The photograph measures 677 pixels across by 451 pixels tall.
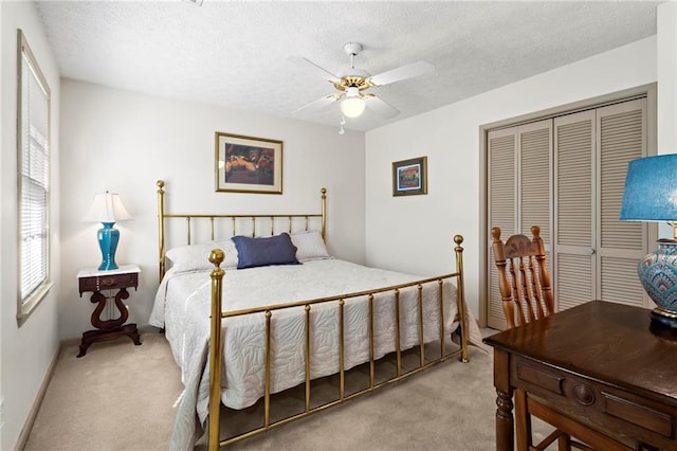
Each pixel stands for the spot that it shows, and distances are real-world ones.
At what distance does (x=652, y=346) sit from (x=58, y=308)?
3.99 metres

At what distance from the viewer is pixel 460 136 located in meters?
3.73

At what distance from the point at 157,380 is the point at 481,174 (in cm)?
344

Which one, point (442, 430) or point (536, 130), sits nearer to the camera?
point (442, 430)

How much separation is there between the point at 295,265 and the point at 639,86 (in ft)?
10.6

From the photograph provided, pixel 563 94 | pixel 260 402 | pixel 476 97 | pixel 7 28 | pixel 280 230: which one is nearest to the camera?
pixel 7 28

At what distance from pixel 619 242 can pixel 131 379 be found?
3842mm

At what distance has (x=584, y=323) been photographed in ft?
4.17

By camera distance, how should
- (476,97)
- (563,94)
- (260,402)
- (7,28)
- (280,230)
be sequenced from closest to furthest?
(7,28) → (260,402) → (563,94) → (476,97) → (280,230)

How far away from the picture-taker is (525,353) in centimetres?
103

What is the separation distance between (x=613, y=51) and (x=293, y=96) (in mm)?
2746

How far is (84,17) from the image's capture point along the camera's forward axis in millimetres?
2145

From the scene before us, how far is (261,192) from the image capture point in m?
4.15

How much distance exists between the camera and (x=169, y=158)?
3.57 meters

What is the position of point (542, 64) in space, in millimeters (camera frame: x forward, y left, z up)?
(2828, -1706, 1352)

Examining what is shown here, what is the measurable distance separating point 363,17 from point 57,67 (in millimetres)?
2610

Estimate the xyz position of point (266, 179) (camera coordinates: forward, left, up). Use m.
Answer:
(4.18, 0.90, 0.57)

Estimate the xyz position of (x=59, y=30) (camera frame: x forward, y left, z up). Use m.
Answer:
(2.29, 1.89, 1.33)

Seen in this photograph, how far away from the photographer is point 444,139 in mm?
3900

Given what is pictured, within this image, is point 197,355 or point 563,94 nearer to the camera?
point 197,355

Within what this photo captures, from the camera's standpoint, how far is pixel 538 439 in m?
1.76

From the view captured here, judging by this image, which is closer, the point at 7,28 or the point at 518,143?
the point at 7,28

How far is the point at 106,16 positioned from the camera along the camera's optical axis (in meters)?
2.12
